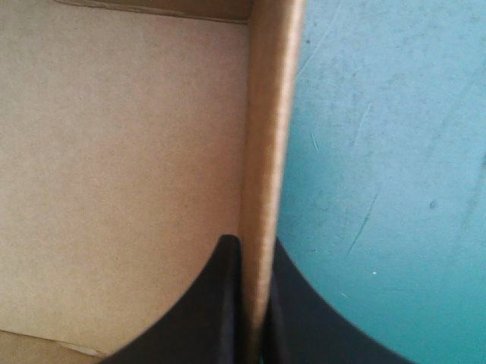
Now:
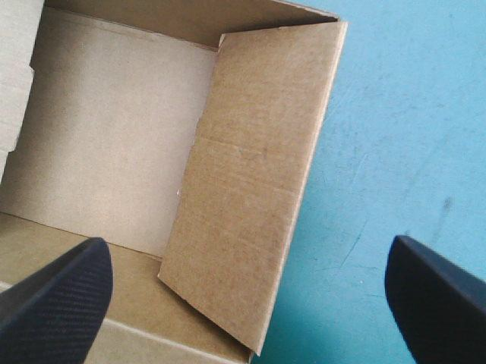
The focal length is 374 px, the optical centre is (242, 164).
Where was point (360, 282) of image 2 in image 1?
[373, 274]
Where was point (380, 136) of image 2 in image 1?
[388, 74]
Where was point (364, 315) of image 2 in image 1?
[380, 313]
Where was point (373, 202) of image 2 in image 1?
[383, 168]
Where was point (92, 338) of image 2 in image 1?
on the gripper
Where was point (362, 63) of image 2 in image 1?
out of view
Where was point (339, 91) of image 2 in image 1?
[324, 14]
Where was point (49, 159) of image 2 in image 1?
out of view
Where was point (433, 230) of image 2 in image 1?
[469, 198]
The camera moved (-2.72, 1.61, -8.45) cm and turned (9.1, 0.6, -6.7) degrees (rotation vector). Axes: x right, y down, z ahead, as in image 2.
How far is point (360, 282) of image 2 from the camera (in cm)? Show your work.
Same point in image 1: (373, 274)
Lens distortion: small
Corrected for the turn = (373, 274) rotated by (-9.1, -0.6, 6.7) degrees = (359, 357)
Shift in y = 357 − 282 = 75 px
Pixels from centre = 357 − 164 = 193 px
Depth = (focal length × move down − pixels from centre × move ahead) ÷ shift = (374 × 1.61 − 193 × (-8.45)) ÷ 75 = (602.14 − (-1630.85)) ÷ 75 = 2232.99 ÷ 75 = 29.8 cm
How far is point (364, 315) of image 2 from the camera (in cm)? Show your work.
Same point in image 1: (380, 313)
Lens distortion: small
Corrected for the turn = (380, 313) rotated by (-9.1, -0.6, 6.7) degrees = (364, 403)
Shift in y = 403 − 315 = 88 px
Pixels from centre = 403 − 164 = 239 px
Depth = (focal length × move down − pixels from centre × move ahead) ÷ shift = (374 × 1.61 − 239 × (-8.45)) ÷ 88 = (602.14 − (-2019.55)) ÷ 88 = 2621.69 ÷ 88 = 29.8 cm
